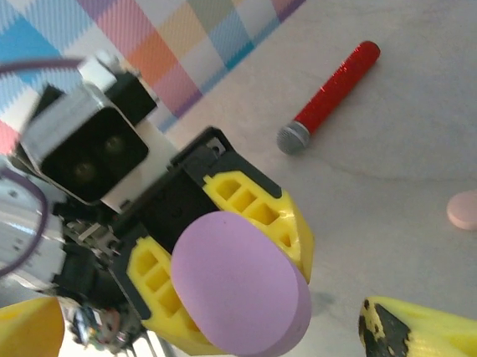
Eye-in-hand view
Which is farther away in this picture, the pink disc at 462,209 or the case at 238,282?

pink disc

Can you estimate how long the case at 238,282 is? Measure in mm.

60

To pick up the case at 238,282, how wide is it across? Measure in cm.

4.0

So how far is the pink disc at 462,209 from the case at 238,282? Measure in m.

0.359

